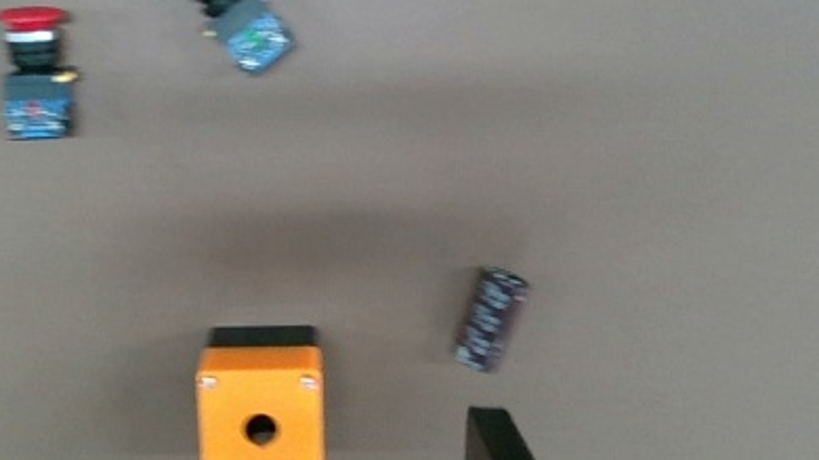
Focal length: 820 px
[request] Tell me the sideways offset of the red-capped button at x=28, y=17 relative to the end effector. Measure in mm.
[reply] left: 139 mm
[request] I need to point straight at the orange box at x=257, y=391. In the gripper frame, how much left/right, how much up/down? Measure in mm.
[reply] left: 5 mm, down: 133 mm
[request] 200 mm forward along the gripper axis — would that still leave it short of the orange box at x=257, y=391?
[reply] yes
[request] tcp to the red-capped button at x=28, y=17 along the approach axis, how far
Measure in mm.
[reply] 326 mm
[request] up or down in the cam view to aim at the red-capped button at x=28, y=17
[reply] up
